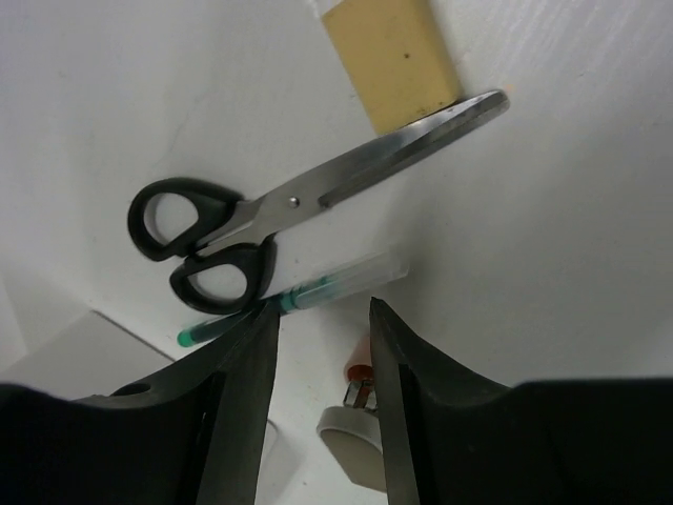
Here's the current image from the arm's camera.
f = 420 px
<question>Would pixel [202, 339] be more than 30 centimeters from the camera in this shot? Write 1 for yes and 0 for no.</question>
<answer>0</answer>
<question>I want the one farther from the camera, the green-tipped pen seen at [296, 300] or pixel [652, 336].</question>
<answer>green-tipped pen seen at [296, 300]</answer>
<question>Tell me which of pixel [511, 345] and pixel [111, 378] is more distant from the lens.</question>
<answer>pixel [111, 378]</answer>
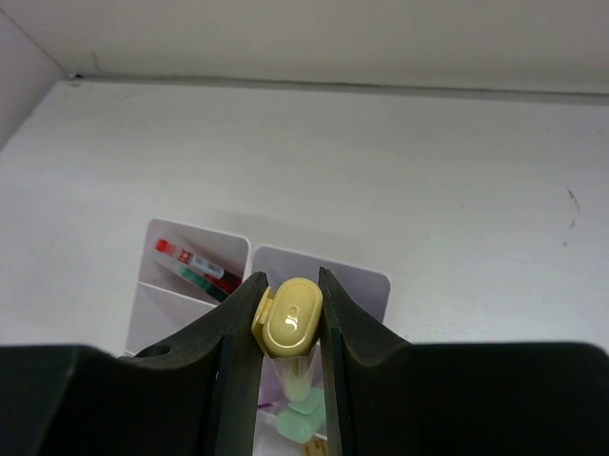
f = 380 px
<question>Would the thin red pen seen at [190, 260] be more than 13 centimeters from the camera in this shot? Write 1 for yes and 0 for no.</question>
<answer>1</answer>
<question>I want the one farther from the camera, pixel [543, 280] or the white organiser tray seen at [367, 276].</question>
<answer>pixel [543, 280]</answer>
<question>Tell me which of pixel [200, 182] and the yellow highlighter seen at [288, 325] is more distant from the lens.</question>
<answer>pixel [200, 182]</answer>
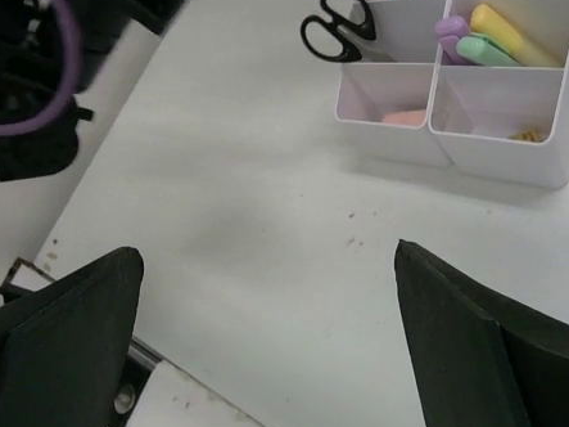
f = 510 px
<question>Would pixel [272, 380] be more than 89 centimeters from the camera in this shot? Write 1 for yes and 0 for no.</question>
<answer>0</answer>
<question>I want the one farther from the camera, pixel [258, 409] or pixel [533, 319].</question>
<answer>pixel [258, 409]</answer>
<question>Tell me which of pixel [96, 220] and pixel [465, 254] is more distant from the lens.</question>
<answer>pixel [96, 220]</answer>
